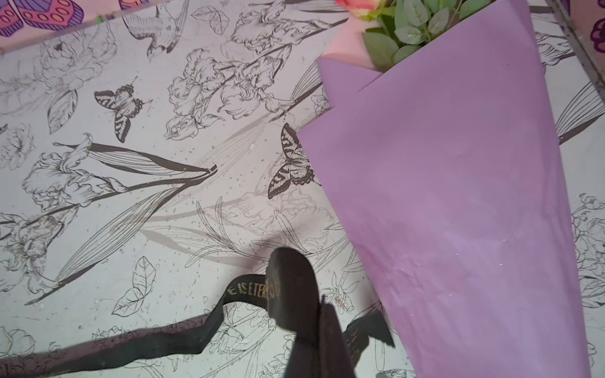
The range from the camera to pixel (33, 327) is 0.363 meters.
In this image, the depth of pixel (208, 226) is roughly 0.348 meters.
The distance between the camera and pixel (101, 71) comes out to 0.423 meters.
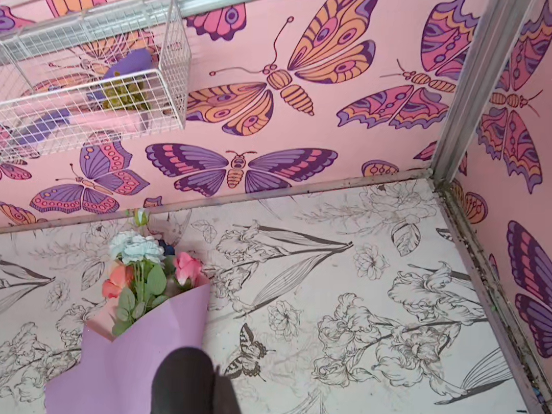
The range from the camera to pixel (230, 125) is 0.635 meters.
In this image, the depth of pixel (370, 408) is roughly 0.517 meters.
The distance between the camera and pixel (365, 228) comes out to 0.682 meters.
